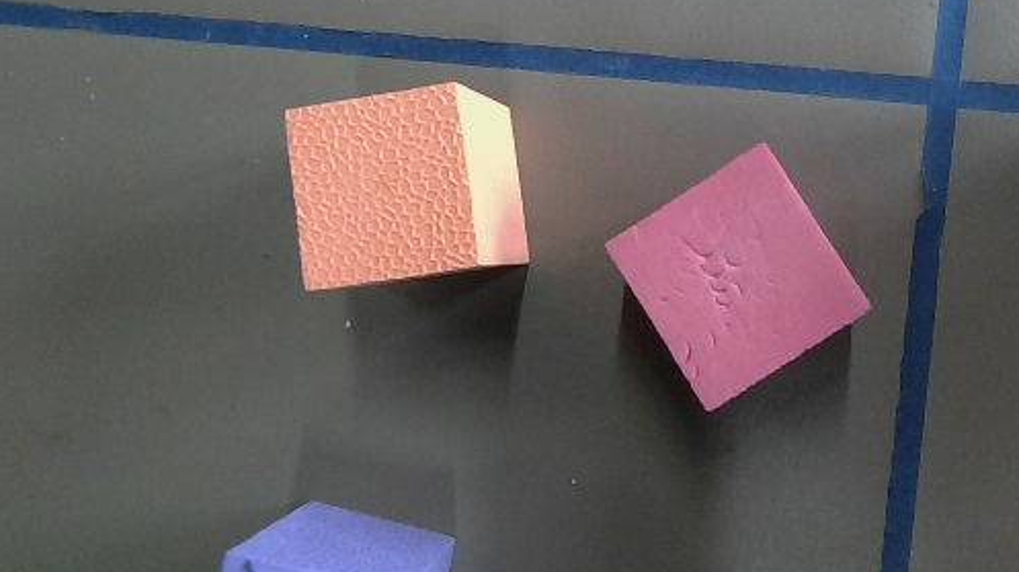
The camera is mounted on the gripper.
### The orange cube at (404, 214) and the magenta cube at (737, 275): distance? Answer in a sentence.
It comes to 10.7 cm.

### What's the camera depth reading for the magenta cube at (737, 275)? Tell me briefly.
29.2 cm.

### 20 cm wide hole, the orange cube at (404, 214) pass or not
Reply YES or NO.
YES.

